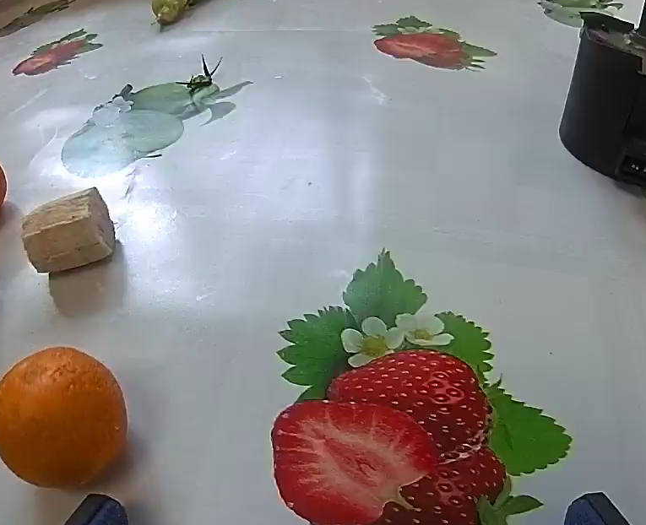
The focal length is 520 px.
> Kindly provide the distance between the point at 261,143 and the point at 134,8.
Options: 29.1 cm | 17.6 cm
29.1 cm
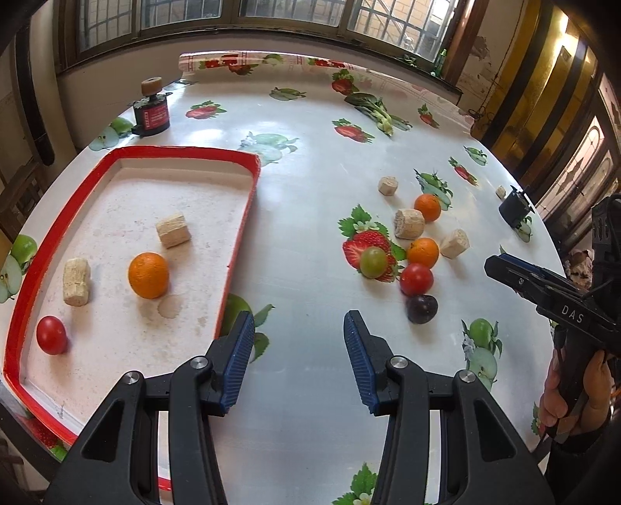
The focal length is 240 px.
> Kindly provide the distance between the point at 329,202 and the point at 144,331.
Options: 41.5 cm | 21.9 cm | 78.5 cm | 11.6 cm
21.9 cm
